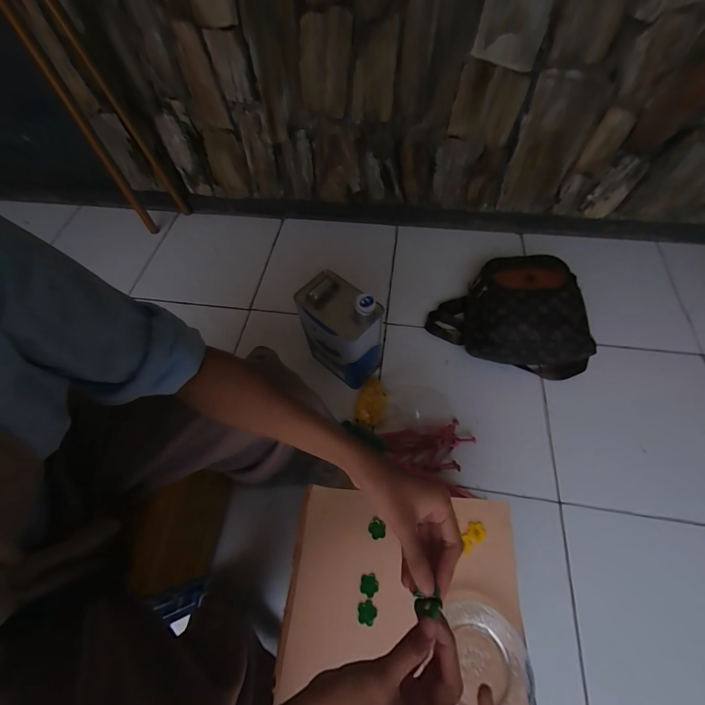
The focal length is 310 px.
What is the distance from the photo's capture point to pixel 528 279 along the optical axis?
0.71 metres

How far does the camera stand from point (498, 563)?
0.40m

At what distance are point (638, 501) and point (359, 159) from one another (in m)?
1.03

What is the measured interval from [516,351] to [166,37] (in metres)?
1.05

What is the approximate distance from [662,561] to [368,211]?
1069 millimetres

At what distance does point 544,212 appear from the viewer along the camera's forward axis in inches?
36.00

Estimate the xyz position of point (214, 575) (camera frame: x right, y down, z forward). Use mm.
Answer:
(-252, 407, 573)

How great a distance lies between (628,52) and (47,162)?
5.192ft

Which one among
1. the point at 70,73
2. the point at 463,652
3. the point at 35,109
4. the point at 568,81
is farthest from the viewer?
the point at 35,109

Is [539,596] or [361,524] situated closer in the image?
[361,524]

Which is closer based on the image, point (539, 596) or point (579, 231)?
point (539, 596)

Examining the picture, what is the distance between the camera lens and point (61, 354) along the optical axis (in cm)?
21.6

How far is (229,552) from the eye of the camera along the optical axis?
59.8 centimetres

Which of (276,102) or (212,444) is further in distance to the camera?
(276,102)

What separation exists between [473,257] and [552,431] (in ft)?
1.87

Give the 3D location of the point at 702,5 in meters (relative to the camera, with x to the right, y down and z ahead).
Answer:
(0.616, -0.612, 0.554)

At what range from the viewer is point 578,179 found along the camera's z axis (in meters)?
0.83

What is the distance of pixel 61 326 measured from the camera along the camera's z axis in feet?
0.69

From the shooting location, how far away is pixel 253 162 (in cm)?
92.7

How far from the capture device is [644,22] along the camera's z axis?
57.9 cm

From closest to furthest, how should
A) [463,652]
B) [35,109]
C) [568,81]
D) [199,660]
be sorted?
[199,660], [463,652], [568,81], [35,109]

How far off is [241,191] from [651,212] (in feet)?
3.91

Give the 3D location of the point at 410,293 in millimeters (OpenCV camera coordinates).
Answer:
(201, -205, 1095)
